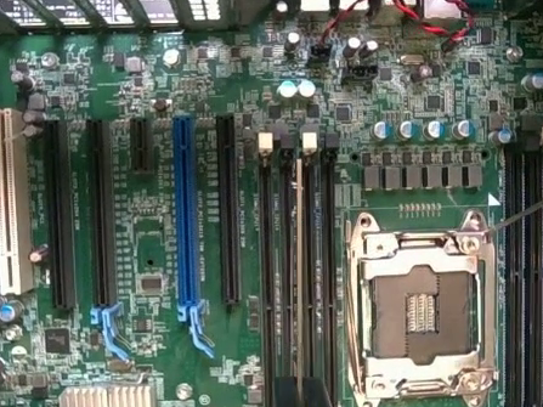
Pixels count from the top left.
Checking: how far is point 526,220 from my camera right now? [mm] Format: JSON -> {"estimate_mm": 243}
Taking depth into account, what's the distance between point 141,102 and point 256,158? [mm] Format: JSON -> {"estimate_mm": 63}
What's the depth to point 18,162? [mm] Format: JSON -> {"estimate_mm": 222}
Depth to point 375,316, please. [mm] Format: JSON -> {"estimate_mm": 240}
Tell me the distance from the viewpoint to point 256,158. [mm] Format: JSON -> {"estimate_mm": 237}
